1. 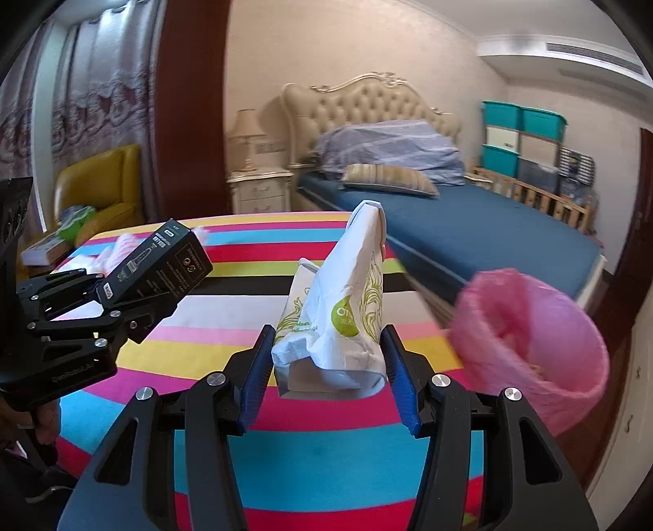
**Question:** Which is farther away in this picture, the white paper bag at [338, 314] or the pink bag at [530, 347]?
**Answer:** The pink bag.

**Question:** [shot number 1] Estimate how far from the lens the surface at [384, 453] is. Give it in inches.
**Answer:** 5.4 inches.

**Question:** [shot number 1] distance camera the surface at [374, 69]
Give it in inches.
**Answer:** 70.1 inches.

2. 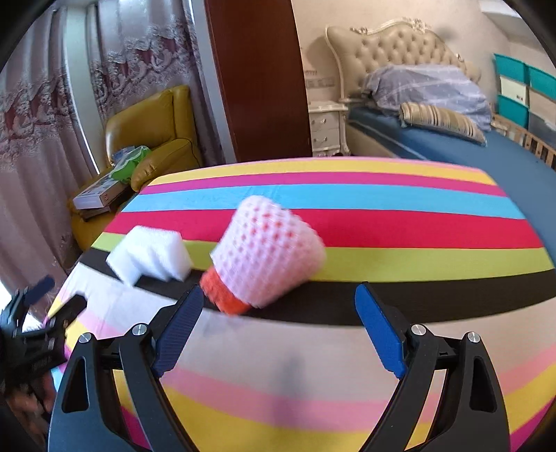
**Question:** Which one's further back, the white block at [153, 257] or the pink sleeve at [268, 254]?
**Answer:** The white block.

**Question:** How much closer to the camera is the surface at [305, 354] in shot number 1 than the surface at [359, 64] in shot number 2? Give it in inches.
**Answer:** 46.8 inches.

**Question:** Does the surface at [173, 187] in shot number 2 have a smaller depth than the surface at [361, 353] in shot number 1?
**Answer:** Nope.

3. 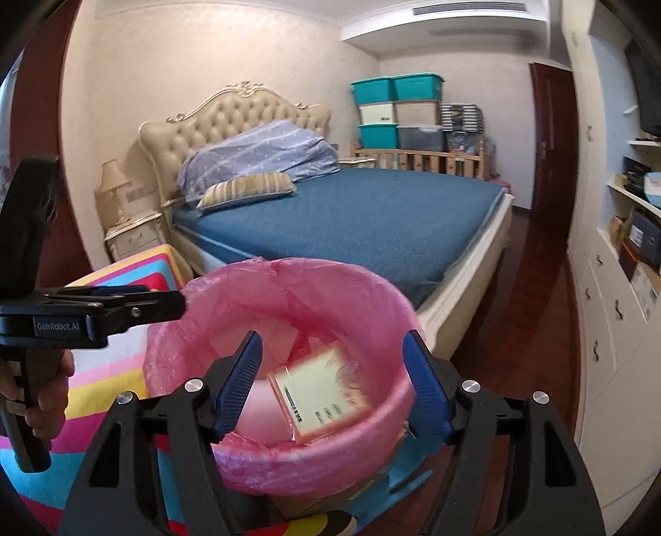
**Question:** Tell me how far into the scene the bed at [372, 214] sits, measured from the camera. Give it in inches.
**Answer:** 35.8 inches.

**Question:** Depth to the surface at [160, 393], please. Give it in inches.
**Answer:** 5.0 inches.

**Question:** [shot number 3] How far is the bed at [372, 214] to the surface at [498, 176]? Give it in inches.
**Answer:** 118.2 inches.

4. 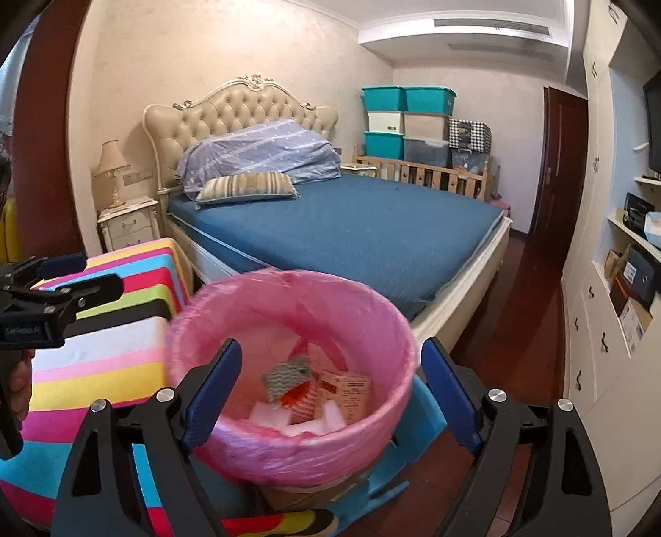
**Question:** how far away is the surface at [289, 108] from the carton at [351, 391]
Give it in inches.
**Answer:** 100.5 inches.

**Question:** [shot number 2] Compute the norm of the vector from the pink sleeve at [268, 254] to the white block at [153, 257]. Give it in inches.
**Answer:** 4.8 inches.

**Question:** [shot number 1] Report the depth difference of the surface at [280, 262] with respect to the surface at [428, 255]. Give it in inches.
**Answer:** -17.0 inches.

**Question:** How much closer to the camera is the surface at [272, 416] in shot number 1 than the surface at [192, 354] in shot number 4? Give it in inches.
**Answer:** 1.9 inches.

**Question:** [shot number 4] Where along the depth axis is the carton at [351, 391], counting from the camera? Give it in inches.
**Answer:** 11.5 inches.

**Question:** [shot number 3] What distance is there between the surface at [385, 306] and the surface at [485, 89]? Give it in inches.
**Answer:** 147.2 inches.

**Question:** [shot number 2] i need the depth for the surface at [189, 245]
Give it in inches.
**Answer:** 9.8 inches.

